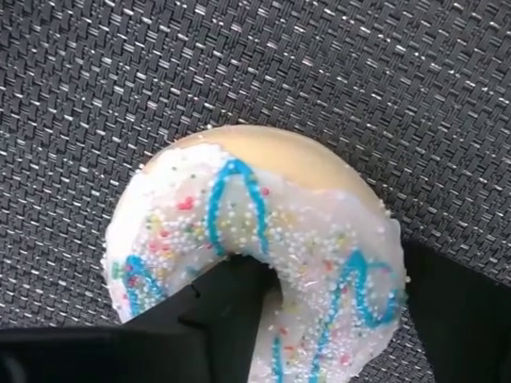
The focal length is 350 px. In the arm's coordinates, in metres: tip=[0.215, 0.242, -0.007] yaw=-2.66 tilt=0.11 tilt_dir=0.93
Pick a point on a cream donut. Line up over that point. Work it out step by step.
Cream donut: at (246, 202)
Spot straight below the gripper: (333, 253)
Error right in the image ≈ -0.021 m
Error up in the image ≈ 0.026 m
Image right, in the arm's axes = (cos(yaw), sin(yaw)) = (cos(-2.66), sin(-2.66)) = (-0.886, -0.463)
Image up, in the arm's axes = (-sin(yaw), cos(yaw)) = (0.463, -0.886)
Move = error right × image right + error up × image up = -0.021 × (-0.886, -0.463) + 0.026 × (0.463, -0.886) = (0.031, -0.013) m
New position = tip + move = (0.215, 0.242) + (0.031, -0.013) = (0.246, 0.229) m
Distance to move = √(0.031² + (-0.013)²) = 0.034 m
Lined up to begin with (within 0.02 m)? 0.034 ≥ 0.02, so no
